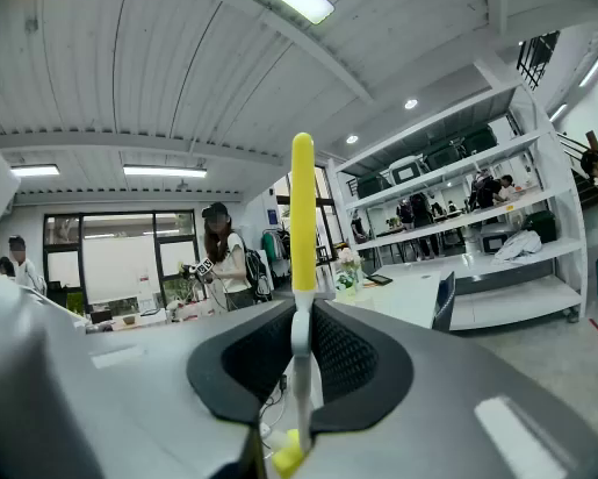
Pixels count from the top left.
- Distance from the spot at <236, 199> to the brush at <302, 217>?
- about 489 cm
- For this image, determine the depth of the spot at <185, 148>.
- about 202 cm
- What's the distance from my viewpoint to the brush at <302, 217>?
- about 9 cm
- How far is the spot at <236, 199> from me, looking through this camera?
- about 454 cm
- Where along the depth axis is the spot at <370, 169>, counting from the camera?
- about 195 cm
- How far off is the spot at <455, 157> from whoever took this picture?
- about 102 cm
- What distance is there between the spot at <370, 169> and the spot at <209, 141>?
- about 234 cm
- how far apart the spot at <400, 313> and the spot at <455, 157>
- about 132 cm
